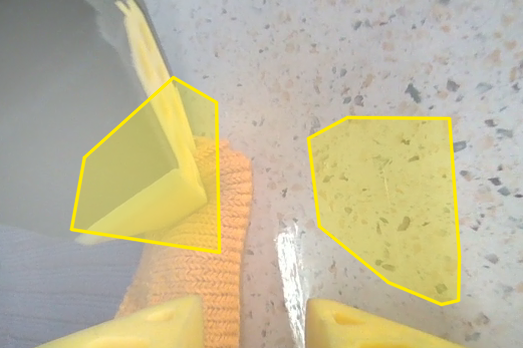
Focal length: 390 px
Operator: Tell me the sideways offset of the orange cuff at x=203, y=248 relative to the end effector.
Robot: left: 1.4 centimeters
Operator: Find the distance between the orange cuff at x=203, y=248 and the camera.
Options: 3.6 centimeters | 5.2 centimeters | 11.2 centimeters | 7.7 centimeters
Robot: 11.2 centimeters
